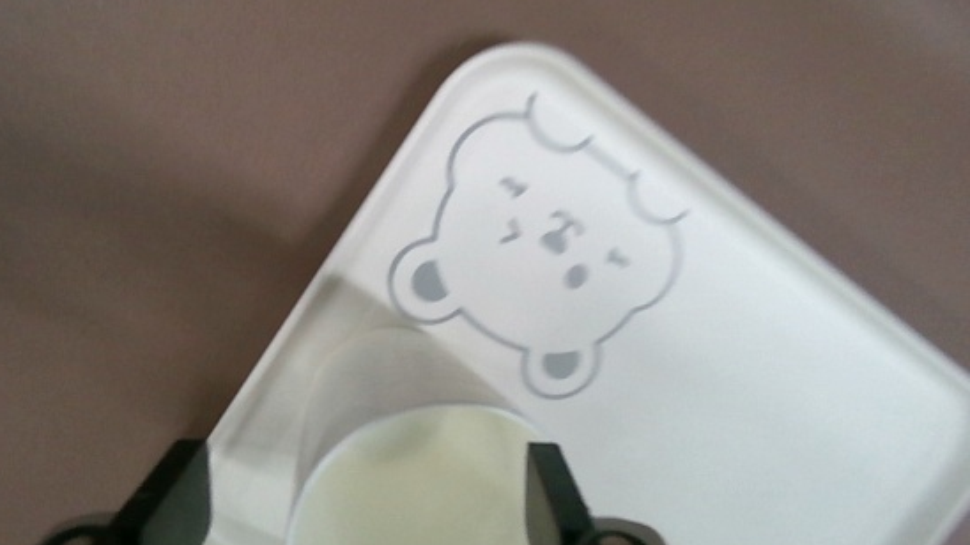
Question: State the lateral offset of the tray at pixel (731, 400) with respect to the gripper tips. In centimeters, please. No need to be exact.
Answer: 14 cm to the right

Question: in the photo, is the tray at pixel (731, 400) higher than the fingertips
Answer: yes

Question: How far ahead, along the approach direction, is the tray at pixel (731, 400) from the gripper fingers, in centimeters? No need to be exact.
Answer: 11 cm

